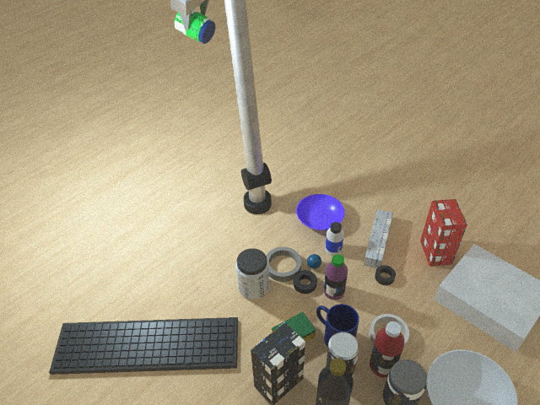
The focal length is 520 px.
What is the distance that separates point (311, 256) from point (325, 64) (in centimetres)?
101.0

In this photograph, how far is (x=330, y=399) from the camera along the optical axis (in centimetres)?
103.3

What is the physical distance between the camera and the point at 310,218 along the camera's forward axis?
1.535 metres

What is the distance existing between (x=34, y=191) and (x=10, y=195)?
2.78 inches

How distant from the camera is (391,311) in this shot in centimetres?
131.9

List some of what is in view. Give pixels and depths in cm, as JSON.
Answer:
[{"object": "keyboard", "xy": [146, 346], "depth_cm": 125.1}, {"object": "bottle", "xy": [336, 278], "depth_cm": 127.7}, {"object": "box", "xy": [492, 296], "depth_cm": 127.0}, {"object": "ball", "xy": [314, 261], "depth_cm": 138.8}]

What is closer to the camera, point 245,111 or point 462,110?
point 245,111

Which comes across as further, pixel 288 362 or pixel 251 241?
pixel 251 241

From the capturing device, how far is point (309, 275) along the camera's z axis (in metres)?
1.377

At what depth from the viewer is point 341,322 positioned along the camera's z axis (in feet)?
4.194

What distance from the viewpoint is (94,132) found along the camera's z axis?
1.843 m

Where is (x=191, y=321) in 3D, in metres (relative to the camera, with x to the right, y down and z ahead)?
(-0.192, 0.292, 1.293)

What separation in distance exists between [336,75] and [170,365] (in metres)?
1.311

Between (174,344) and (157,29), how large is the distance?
1584 millimetres

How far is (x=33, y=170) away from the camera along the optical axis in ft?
5.617

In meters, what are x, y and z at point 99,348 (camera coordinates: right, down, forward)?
(-0.405, 0.347, 1.245)

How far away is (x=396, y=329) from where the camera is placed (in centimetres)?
109.8

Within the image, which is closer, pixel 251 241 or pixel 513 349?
pixel 513 349
